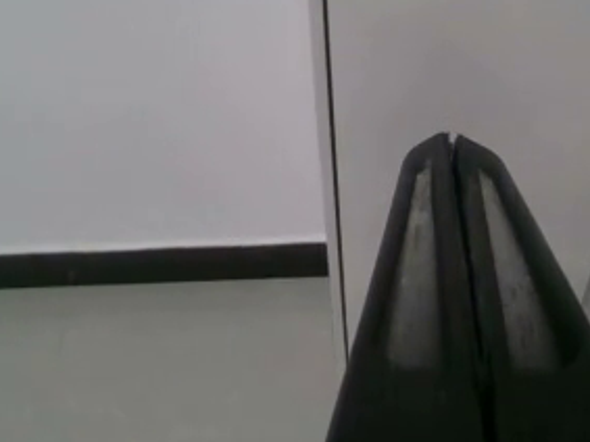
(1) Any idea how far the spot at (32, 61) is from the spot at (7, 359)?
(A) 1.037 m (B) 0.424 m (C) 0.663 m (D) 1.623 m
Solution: (B) 0.424 m
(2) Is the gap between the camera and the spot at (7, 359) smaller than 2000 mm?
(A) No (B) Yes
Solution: (B) Yes
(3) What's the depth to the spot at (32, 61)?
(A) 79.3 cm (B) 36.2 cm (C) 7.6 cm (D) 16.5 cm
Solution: (A) 79.3 cm
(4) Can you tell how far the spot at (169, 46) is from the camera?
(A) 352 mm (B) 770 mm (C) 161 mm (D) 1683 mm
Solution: (B) 770 mm
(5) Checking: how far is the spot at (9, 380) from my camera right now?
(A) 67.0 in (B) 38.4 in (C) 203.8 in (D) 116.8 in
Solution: (B) 38.4 in
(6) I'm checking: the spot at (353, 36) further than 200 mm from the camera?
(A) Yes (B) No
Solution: (A) Yes
